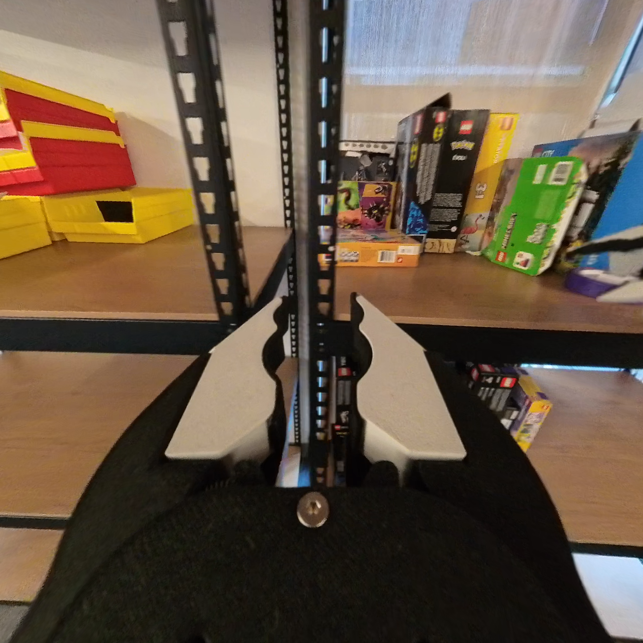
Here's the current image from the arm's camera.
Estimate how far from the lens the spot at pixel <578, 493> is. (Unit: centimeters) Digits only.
65.9

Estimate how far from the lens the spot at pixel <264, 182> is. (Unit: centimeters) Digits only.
82.0

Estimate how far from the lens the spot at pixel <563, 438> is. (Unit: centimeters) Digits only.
79.2

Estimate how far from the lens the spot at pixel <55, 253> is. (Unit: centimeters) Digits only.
56.8

